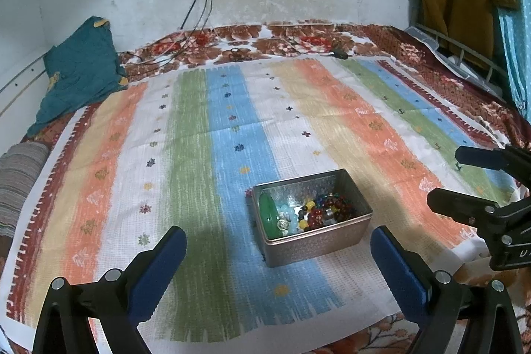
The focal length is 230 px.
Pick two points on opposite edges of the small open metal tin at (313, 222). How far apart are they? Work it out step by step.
Physical size ≈ 11.4 cm
Edge pixels: (303, 176), (321, 255)
Size in the image = √((321 − 303)² + (255 − 176)²) = 81 px
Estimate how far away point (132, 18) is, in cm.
75.4
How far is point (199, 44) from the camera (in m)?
0.893
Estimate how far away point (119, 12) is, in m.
0.706
